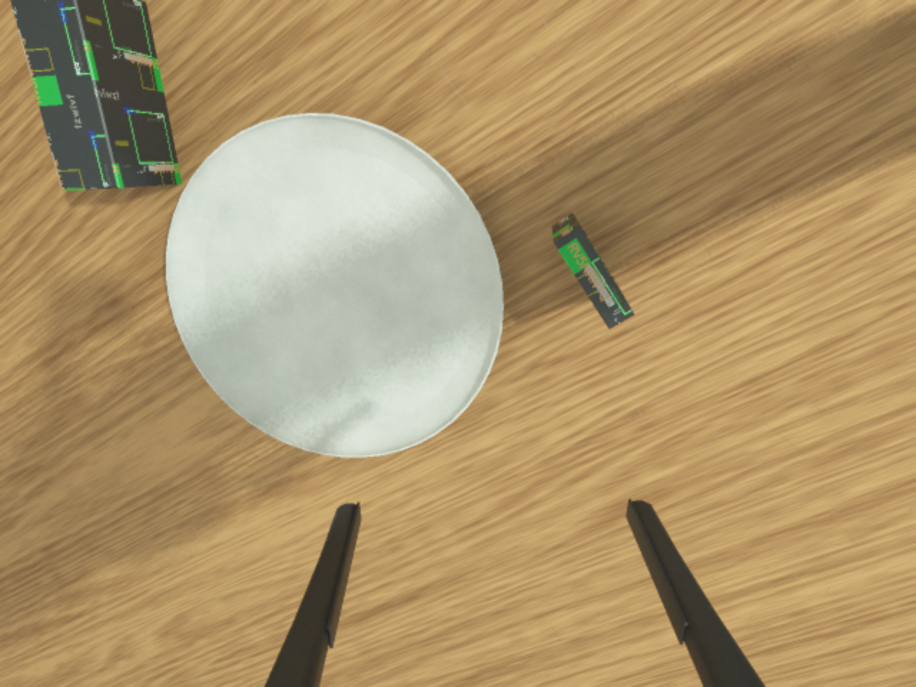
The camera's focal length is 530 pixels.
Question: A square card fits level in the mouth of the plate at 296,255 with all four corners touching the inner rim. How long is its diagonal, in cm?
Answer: 19.3

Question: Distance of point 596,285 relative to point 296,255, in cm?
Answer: 17.0

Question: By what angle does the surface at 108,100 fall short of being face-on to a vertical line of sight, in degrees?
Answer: 90

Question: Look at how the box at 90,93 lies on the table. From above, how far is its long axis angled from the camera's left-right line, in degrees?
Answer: 88

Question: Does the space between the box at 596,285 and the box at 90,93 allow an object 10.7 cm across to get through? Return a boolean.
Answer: True

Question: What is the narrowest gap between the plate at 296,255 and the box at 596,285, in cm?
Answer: 3.0

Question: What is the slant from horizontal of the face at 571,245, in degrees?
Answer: 0

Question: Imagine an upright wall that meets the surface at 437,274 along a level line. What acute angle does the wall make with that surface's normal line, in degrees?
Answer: 0

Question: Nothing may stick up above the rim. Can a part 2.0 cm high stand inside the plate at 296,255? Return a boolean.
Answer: False

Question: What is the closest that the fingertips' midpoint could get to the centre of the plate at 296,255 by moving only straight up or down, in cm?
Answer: 10.7

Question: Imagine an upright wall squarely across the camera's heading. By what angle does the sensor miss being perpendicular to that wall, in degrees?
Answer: 21

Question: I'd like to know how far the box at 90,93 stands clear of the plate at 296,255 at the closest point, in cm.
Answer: 1.0

